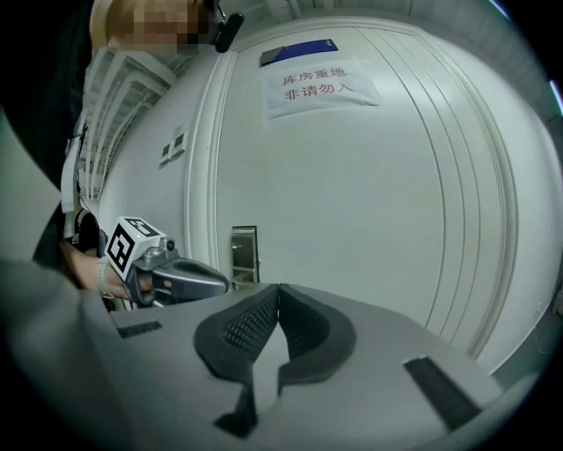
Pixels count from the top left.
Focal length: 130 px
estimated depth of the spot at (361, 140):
0.25 metres
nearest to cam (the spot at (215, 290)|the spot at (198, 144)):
the spot at (215, 290)
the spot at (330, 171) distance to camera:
0.28 metres
